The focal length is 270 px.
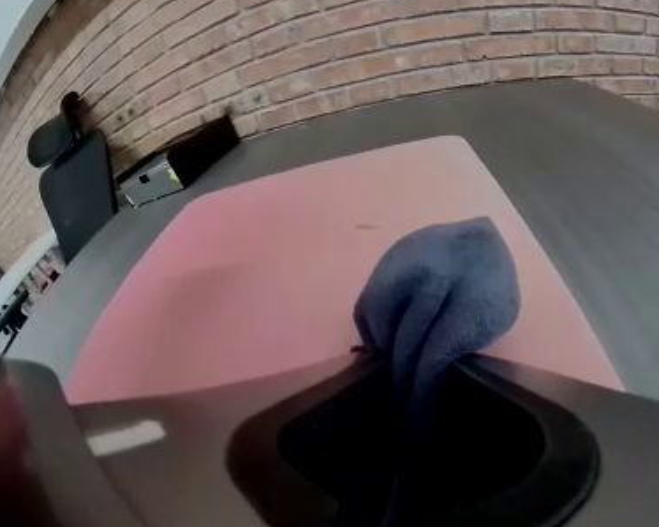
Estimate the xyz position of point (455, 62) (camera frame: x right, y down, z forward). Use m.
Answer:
(0.263, -0.466, 0.460)

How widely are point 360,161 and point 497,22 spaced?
0.507m

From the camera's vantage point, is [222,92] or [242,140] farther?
[242,140]

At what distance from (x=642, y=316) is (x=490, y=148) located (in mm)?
246

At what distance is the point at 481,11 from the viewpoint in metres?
0.362

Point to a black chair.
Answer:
(74, 189)

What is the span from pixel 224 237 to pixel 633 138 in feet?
1.711

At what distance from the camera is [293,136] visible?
1.847 feet

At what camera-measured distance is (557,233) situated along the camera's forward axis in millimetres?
143

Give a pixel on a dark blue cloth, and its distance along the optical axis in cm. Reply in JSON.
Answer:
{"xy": [441, 288], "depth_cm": 10.0}

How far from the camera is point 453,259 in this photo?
0.339ft

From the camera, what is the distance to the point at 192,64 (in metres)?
0.596

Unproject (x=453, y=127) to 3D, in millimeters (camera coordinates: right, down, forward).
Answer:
(175, -202, 331)

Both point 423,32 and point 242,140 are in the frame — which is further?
point 242,140

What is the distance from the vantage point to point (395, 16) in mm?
427

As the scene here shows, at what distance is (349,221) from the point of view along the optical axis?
0.248 meters

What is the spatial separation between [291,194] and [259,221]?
0.053 m

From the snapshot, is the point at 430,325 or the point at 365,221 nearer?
the point at 430,325

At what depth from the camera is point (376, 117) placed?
0.485 meters
